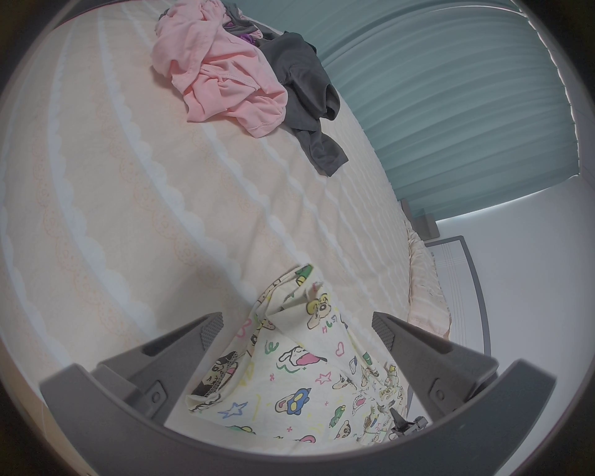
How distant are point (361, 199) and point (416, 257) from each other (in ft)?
2.258

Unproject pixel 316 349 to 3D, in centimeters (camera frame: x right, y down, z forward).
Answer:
(2.2, 12.6, 16.0)

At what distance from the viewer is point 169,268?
4.00 inches

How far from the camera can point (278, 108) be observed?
0.190 m

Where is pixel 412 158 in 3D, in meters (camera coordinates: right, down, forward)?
(0.974, -0.671, 1.090)

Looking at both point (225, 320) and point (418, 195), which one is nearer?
point (225, 320)

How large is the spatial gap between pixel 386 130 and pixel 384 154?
0.209 meters

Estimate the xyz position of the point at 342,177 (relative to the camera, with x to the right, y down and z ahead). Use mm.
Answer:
(111, -149, 369)

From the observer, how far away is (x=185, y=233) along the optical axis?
0.381 feet

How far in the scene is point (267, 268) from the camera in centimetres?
16.5

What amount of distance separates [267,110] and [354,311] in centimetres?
35.1

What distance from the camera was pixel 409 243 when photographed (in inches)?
35.38

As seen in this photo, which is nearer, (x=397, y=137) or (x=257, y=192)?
(x=257, y=192)

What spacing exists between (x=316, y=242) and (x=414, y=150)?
1440 millimetres

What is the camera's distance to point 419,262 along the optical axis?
31.22 inches

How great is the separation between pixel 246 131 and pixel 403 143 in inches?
55.62

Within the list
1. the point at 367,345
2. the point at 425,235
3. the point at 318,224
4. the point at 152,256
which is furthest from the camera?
the point at 425,235

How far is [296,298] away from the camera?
0.164 metres

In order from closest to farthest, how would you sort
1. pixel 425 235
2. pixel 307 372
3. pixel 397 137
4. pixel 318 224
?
pixel 307 372
pixel 318 224
pixel 397 137
pixel 425 235

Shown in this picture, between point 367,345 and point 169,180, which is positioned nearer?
point 169,180

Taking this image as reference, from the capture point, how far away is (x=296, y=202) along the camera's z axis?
220mm

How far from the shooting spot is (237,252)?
14.6 cm

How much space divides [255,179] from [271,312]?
148mm
